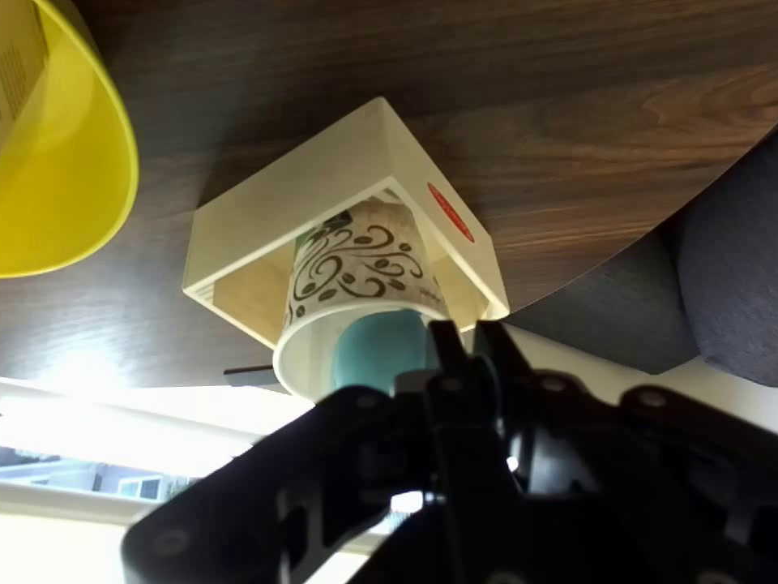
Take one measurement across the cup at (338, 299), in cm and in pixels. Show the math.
Physical size ≈ 8.0 cm
Edge pixels: (281, 336), (423, 245)
Size in the image = √((423 - 281)² + (336 - 245)²) = 169 px
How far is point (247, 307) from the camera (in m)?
0.355
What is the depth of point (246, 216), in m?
0.317
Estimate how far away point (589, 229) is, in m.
0.387
